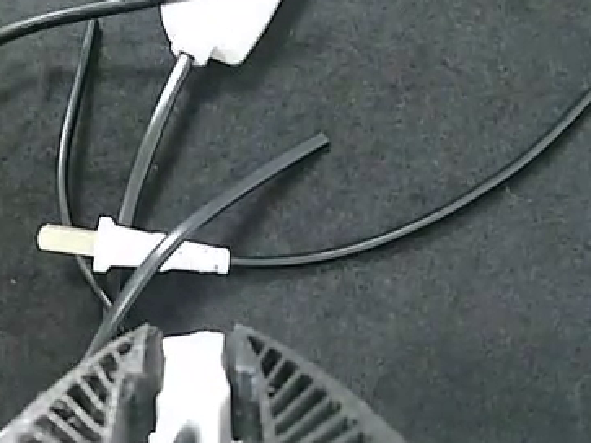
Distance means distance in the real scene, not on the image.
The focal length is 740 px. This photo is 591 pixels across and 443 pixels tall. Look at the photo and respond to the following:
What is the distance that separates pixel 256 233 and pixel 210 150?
0.104ft

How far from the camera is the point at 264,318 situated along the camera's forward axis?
210 millimetres

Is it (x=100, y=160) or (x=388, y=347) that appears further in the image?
(x=100, y=160)

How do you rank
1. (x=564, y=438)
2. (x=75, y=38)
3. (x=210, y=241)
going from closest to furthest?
(x=564, y=438), (x=210, y=241), (x=75, y=38)

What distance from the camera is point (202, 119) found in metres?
0.236

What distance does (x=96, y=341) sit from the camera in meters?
0.195

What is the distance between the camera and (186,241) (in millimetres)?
208

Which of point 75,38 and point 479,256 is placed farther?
point 75,38

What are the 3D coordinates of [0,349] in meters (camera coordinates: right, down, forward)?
(-0.085, 0.037, 0.207)

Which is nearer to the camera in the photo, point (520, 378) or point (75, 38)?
point (520, 378)

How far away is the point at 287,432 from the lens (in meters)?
0.106

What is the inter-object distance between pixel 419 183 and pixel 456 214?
14 millimetres

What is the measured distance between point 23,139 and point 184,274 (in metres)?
0.071

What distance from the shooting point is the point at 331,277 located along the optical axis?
0.707ft

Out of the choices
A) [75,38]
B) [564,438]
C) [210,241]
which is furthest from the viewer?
[75,38]

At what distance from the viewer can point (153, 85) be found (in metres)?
0.241

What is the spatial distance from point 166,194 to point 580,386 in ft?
0.424

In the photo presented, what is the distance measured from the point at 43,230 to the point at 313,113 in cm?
9.1

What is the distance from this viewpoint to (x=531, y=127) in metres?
0.234

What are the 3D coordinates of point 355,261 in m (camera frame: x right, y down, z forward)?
(0.018, 0.012, 0.217)

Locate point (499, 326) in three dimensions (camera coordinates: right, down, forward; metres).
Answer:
(0.057, 0.029, 0.210)

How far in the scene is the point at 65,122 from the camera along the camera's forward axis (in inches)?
9.16

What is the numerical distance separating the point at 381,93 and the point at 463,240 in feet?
0.178
